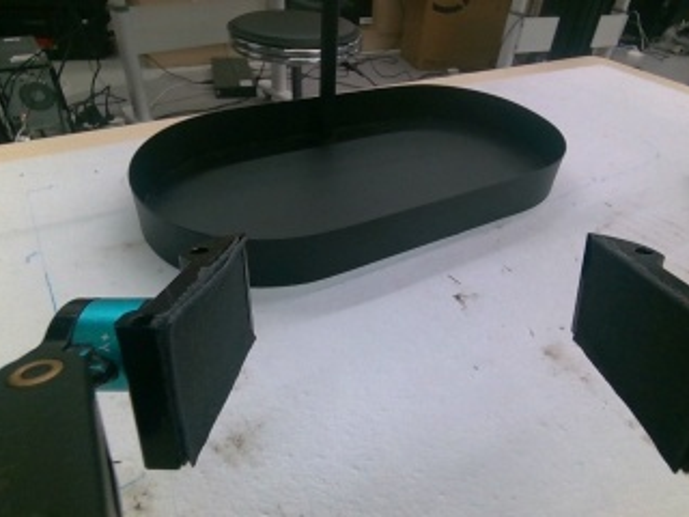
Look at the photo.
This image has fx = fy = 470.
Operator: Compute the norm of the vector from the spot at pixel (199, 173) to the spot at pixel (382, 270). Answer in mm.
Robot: 149 mm
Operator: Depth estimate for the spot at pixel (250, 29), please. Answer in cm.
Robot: 105.2 cm
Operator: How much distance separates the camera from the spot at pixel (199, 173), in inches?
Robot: 12.5 in
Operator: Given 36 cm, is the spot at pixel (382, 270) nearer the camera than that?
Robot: yes
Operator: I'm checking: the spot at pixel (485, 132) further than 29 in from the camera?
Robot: no
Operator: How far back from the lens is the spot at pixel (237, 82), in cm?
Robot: 210.5 cm
